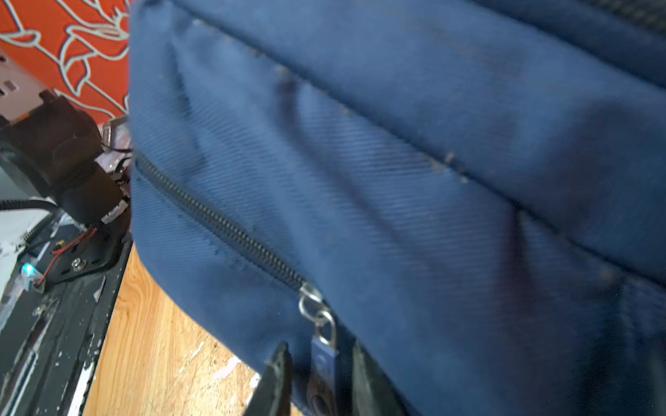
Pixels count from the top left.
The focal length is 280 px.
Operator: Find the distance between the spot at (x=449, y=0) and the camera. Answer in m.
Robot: 0.060 m.
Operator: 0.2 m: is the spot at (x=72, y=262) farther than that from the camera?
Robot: Yes.
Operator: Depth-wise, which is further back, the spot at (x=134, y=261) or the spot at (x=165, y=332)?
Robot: The spot at (x=134, y=261).
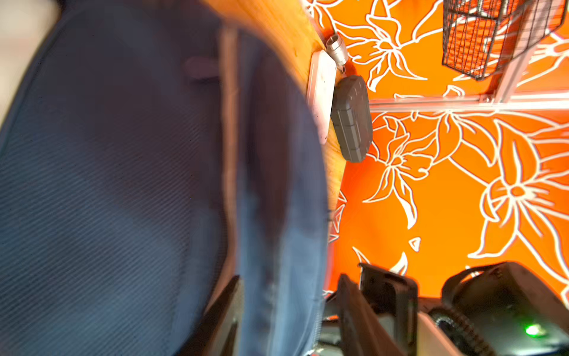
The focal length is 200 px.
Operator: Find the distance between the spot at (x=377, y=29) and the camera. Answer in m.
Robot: 0.484 m.
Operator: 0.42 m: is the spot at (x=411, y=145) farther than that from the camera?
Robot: Yes.
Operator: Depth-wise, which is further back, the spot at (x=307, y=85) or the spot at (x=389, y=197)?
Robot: The spot at (x=389, y=197).
